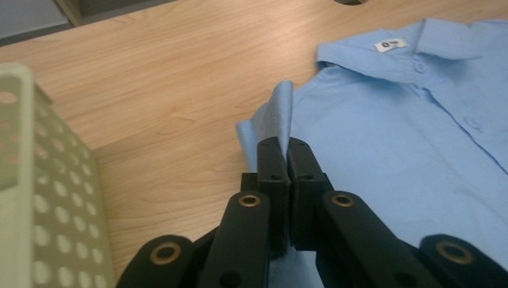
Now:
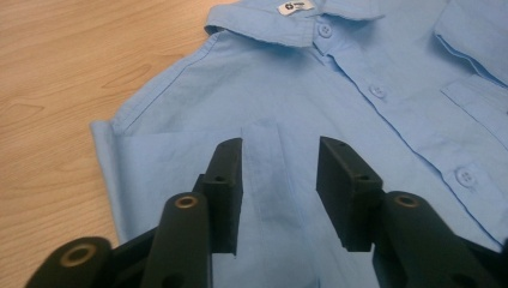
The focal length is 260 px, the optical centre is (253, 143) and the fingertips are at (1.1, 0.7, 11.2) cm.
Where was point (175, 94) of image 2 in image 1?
[299, 114]
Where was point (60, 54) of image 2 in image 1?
[200, 79]
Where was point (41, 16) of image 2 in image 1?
[182, 48]
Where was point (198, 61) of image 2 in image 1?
[314, 90]
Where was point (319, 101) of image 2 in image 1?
[418, 128]
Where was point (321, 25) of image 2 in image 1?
[417, 62]
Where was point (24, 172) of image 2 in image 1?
[187, 169]
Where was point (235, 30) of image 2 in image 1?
[344, 66]
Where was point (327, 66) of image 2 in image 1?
[423, 98]
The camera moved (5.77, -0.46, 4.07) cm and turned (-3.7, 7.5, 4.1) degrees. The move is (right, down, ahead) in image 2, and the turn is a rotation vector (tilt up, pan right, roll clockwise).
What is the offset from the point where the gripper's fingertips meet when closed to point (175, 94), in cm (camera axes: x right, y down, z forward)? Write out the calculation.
Same point in image 1: (299, 114)
Lens distortion: small
Corrected for the turn = (299, 114) rotated by (3.7, -7.5, -4.1) degrees = (262, 95)
Disparity in x = 262 - 175 = 87 px
Pixels from centre = 262 - 253 = 9 px
Depth = (focal length · move right - pixels from centre · move ahead) / disparity = (260 · 5.77 - 9 · 4.07) / 87 = (1500.2 - 36.63) / 87 = 1463.57 / 87 = 16.8 cm
Right of the camera = (x - centre x) · depth / focal length = (175 - 253) · 16.8 / 260 = -5.0 cm
Down from the camera = (y - centre y) · depth / focal length = (94 - 143) · 16.8 / 260 = -3.2 cm
Offset = (right, down, depth) - fingertips = (-5.0, -3.2, 16.8) - (1.1, 0.7, 11.2) = (-6.1, -3.9, 5.6) cm
Between the fingers? no
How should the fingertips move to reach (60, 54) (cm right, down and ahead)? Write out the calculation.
Same point in image 1: (200, 79)
Lens distortion: small
Corrected for the turn = (200, 79) rotated by (3.7, -7.5, -4.1) degrees = (157, 64)
Disparity in x = 157 - 60 = 97 px
Pixels from centre = 157 - 253 = -96 px
Depth = (focal length · move right - pixels from centre · move ahead) / disparity = (260 · 5.77 - (-96) · 4.07) / 97 = (1500.2 - (-390.72)) / 97 = 1890.92 / 97 = 19.5 cm
Right of the camera = (x - centre x) · depth / focal length = (60 - 253) · 19.5 / 260 = -14.5 cm
Down from the camera = (y - centre y) · depth / focal length = (54 - 143) · 19.5 / 260 = -6.7 cm
Offset = (right, down, depth) - fingertips = (-14.5, -6.7, 19.5) - (1.1, 0.7, 11.2) = (-15.6, -7.4, 8.3) cm
Between the fingers? no
